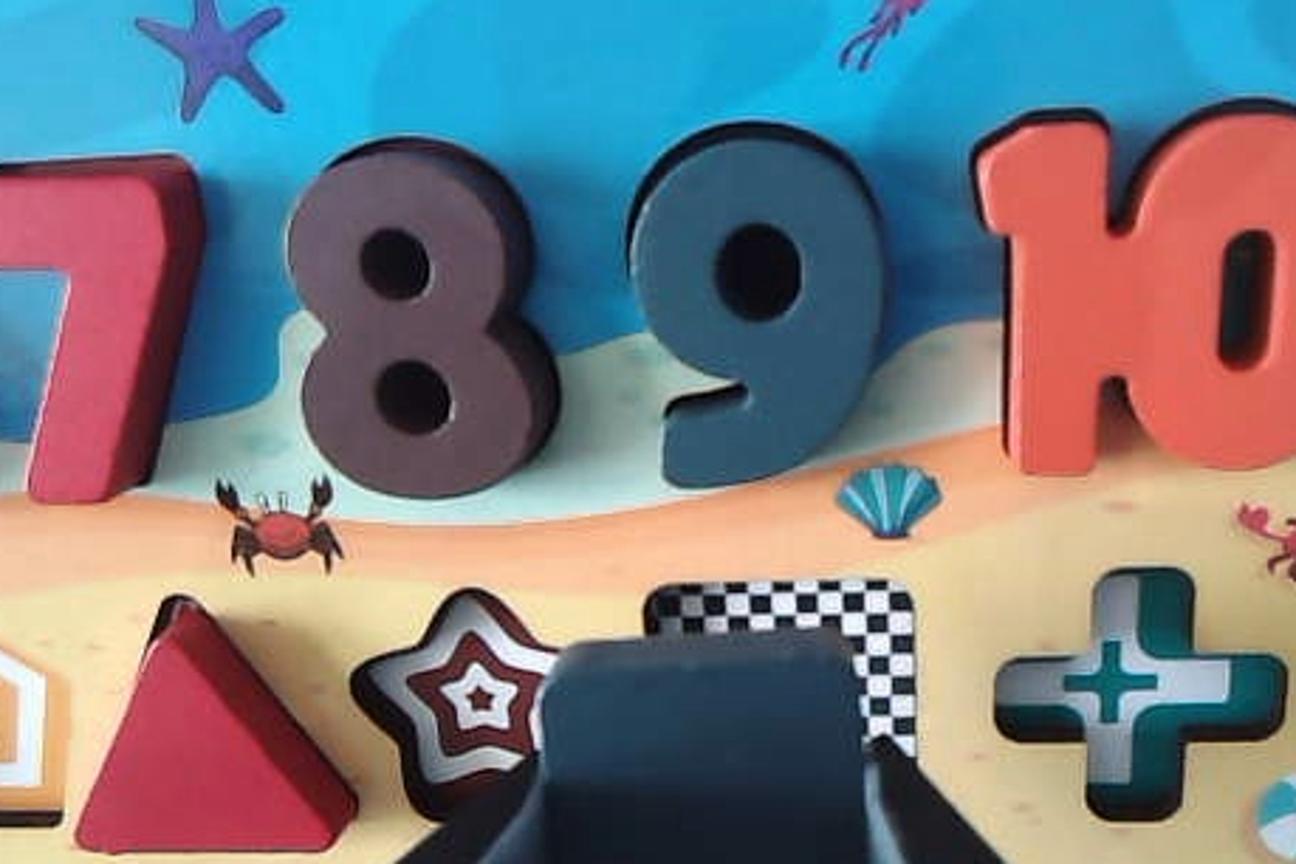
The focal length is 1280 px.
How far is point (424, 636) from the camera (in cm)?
17.7
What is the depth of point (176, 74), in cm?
15.2
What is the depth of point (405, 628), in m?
0.18
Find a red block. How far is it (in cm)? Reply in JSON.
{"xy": [210, 769], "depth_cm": 17.7}
